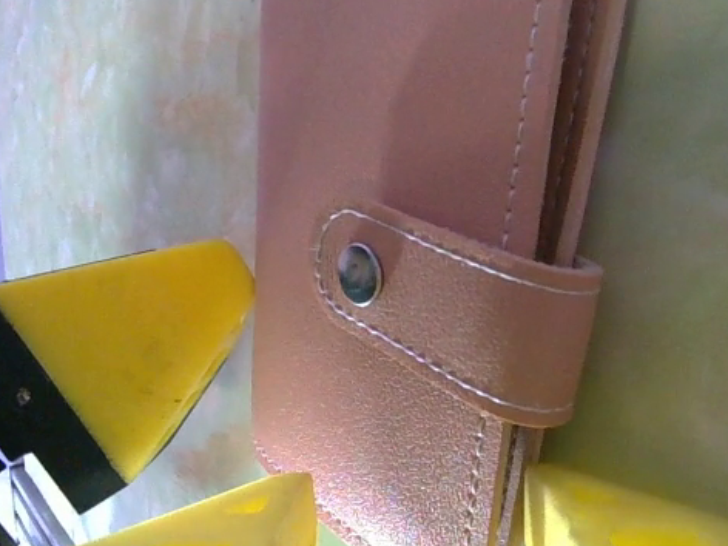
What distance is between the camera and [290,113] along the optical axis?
11.0 cm

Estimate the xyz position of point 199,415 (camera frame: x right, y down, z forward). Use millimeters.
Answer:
(-56, 49, 212)

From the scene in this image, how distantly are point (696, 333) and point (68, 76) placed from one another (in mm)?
320

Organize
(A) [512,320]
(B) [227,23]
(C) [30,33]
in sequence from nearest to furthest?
(A) [512,320]
(B) [227,23]
(C) [30,33]

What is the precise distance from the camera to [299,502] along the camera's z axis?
8.6 centimetres

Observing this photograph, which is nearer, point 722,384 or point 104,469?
point 722,384

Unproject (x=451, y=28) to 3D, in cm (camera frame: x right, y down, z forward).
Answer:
(1.2, -3.3, 7.9)

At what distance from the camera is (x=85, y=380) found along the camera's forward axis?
0.142m

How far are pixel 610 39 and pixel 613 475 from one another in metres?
0.061

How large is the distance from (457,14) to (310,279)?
51mm

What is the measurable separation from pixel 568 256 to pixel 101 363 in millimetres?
111

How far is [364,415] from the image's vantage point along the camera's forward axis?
102 millimetres

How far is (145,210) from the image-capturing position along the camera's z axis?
0.770 feet

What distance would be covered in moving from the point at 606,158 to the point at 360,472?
67 millimetres

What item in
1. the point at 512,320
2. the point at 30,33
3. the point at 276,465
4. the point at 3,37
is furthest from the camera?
the point at 3,37

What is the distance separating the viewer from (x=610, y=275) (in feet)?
0.275

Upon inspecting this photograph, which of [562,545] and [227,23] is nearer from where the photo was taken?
[562,545]

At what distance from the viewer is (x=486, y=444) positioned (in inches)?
3.19

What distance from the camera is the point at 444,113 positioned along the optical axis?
0.266 feet

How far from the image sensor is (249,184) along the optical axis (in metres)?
0.167

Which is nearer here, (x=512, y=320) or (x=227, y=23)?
(x=512, y=320)

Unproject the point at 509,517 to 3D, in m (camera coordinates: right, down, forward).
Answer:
(0.022, 0.036, 0.088)
